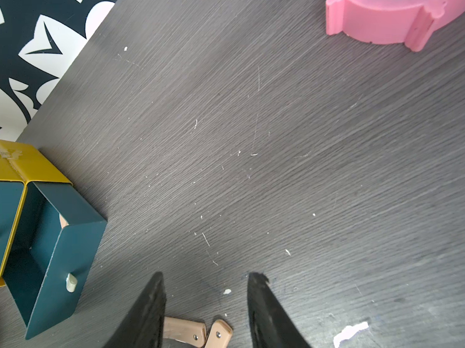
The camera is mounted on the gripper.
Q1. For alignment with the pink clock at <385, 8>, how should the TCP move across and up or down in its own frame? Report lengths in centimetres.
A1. Aligning the claw with the pink clock at <385, 8> in the gripper's frame takes 12.6 centimetres to the right and 11.4 centimetres up.

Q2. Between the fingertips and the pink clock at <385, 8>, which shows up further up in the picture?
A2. The pink clock at <385, 8> is further up in the picture.

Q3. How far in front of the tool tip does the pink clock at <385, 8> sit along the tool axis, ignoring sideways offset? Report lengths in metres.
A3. Depth-wise, along the approach, the pink clock at <385, 8> lies in front of the fingers by 0.124 metres.

